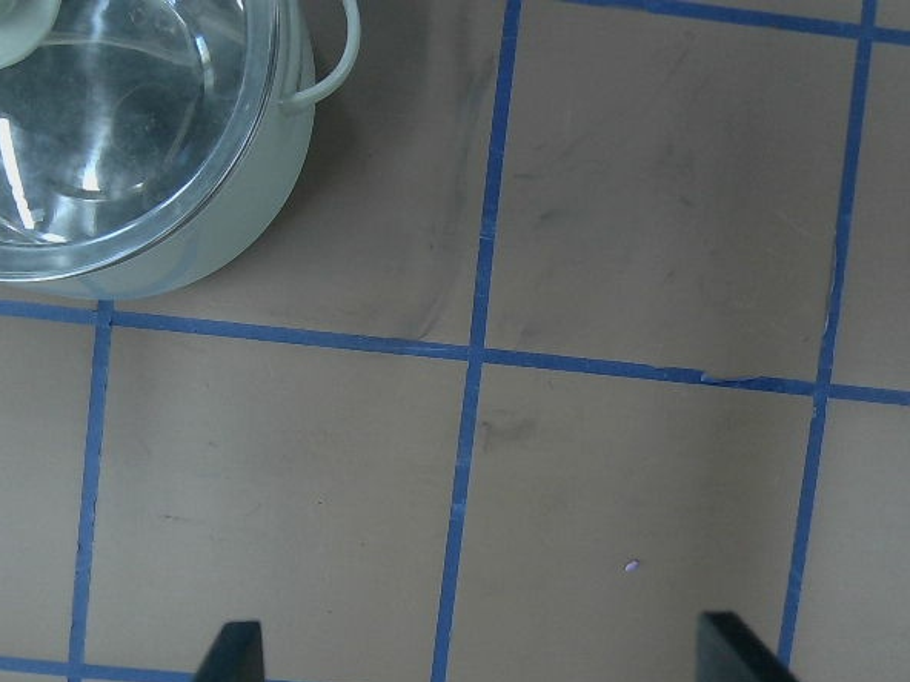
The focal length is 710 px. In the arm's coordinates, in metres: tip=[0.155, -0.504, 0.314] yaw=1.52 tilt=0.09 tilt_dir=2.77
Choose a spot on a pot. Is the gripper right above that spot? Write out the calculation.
Pot: at (272, 185)
Going straight down, the gripper lands at: (429, 451)
Gap right in the picture ≈ -0.085 m
Gap up in the picture ≈ 0.157 m
Picture right, in the arm's axes = (cos(yaw), sin(yaw)) = (cos(1.52), sin(1.52)) = (0.051, 0.999)
Picture up, in the arm's axes = (-sin(yaw), cos(yaw)) = (-0.999, 0.051)
Move = gap right · picture right + gap up · picture up = -0.085 · (0.051, 0.999) + 0.157 · (-0.999, 0.051) = (-0.161, -0.077) m
New position = tip + move = (0.155, -0.504) + (-0.161, -0.077) = (-0.006, -0.581) m
Distance to move = √((-0.161)² + (-0.077)²) = 0.178 m
Lined up (within 0.02 m)? 0.178 ≥ 0.02, so no
